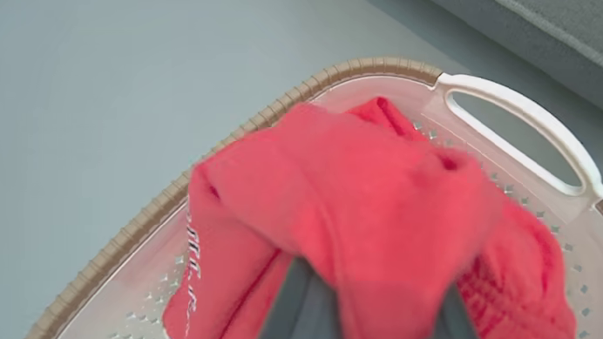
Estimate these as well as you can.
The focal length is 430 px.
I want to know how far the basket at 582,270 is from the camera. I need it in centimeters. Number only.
25.2

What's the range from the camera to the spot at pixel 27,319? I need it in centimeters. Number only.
38.2

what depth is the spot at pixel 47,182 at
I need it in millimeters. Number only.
423

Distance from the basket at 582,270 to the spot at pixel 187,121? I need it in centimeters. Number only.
35.8

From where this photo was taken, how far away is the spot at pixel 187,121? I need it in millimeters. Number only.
435

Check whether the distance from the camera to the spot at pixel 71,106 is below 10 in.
No.

